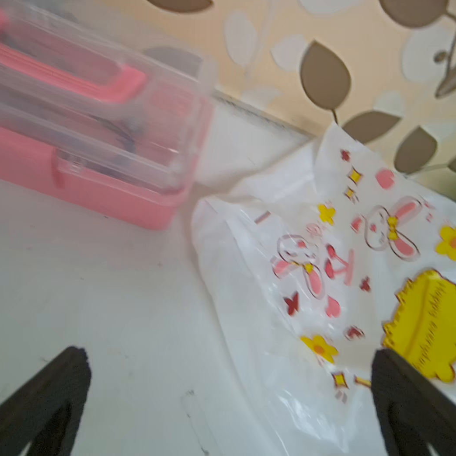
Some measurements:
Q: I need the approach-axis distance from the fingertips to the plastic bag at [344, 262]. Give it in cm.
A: Approx. 25.4 cm.
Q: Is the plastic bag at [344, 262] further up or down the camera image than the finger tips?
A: In the camera image, the plastic bag at [344, 262] appears further up.
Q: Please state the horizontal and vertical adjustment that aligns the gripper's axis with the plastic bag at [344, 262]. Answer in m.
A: You'd move 0.154 m to the right and 0.165 m down.
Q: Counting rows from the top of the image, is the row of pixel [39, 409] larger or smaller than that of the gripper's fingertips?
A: The row number is larger for pixel [39, 409].
